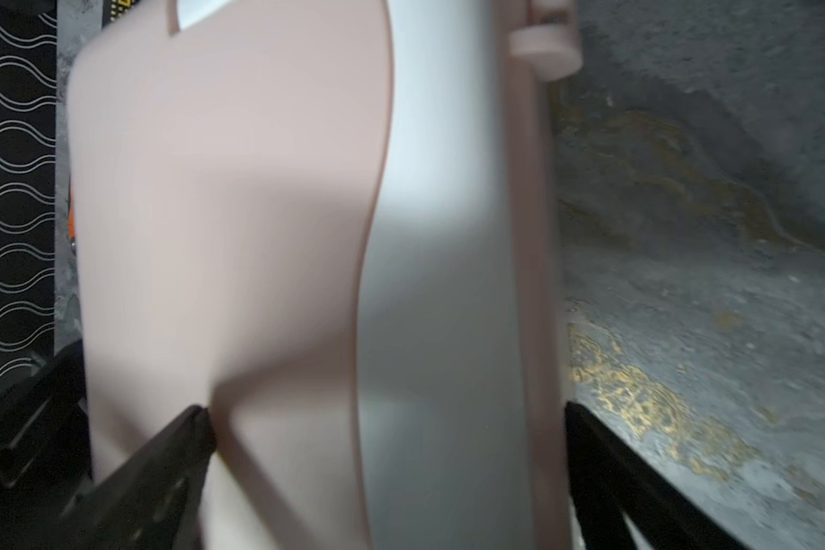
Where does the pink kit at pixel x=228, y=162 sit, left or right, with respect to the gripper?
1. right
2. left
2

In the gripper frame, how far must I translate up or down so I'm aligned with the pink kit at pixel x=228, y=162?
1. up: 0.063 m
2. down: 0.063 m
1

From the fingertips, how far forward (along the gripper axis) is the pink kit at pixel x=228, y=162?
0.016 m.

